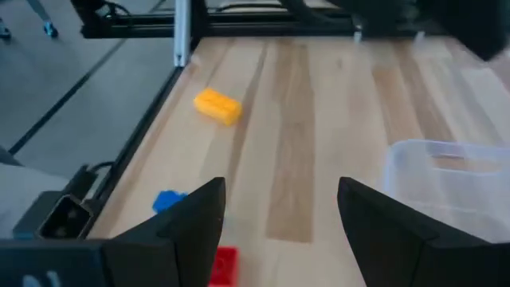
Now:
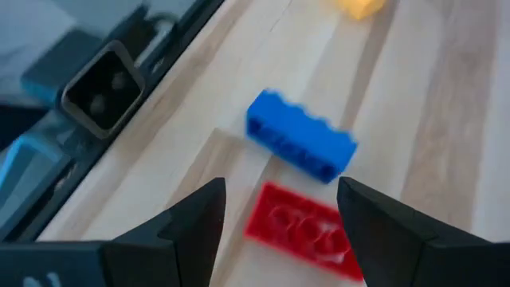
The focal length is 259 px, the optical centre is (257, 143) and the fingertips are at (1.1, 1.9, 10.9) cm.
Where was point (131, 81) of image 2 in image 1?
[82, 211]
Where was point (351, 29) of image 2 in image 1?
[224, 131]
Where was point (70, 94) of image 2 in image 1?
[42, 230]
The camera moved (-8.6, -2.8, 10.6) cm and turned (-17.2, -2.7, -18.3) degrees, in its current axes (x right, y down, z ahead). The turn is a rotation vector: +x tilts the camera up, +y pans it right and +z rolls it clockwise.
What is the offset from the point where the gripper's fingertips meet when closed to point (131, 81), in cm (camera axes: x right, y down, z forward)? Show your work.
Same point in image 1: (82, 211)
Lens distortion: small, but the shift is too small to rely on once the turn is undone
Depth ≈ 15.9 cm
Right of the camera = (x − centre x) × depth ÷ focal length = (131 − 257) × 15.9 ÷ 259 = -7.7 cm
Down from the camera = (y − centre y) × depth ÷ focal length = (81 − 143) × 15.9 ÷ 259 = -3.8 cm
From the fingertips = (right, down, depth) − fingertips = (-7.7, -3.8, 15.9) − (1.1, 1.9, 10.9) = (-8.8, -5.7, 5.0) cm
Is that point where the fingertips would close? no
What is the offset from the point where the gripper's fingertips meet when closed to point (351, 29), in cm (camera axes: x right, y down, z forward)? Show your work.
Same point in image 1: (224, 131)
Lens distortion: small
Corrected for the turn = (224, 131) rotated by (17.2, 2.7, 18.3) degrees = (253, 42)
Shift in x = 253 − 351 = -98 px
Pixels from centre = 253 − 257 = -4 px
Depth = (focal length × move right − pixels from centre × move ahead) ÷ shift = (259 × (-8.6) − (-4) × 10.6) ÷ (-98) = (-2227.4 − (-42.4)) ÷ (-98) = -2185 ÷ (-98) = 22.3 cm
Right of the camera = (x − centre x) × depth ÷ focal length = (351 − 257) × 22.3 ÷ 259 = 8.1 cm
Down from the camera = (y − centre y) × depth ÷ focal length = (29 − 143) × 22.3 ÷ 259 = -9.8 cm
From the fingertips = (right, down, depth) − fingertips = (8.1, -9.8, 22.3) − (1.1, 1.9, 10.9) = (7.0, -11.7, 11.4) cm
Is that point where the fingertips would close? no
